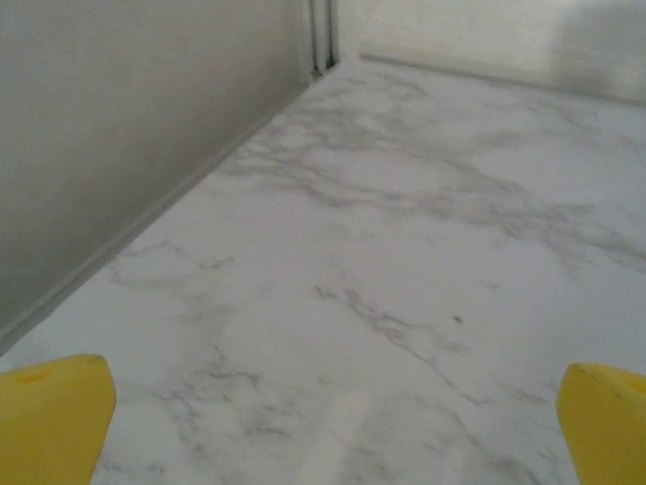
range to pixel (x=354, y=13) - 20.6 in
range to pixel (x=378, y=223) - 12.6 in
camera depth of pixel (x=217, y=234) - 12.6 in
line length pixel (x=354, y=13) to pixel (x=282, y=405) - 18.4 in
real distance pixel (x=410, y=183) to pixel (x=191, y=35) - 9.2 in
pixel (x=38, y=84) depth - 11.4 in
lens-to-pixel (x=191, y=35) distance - 15.4 in
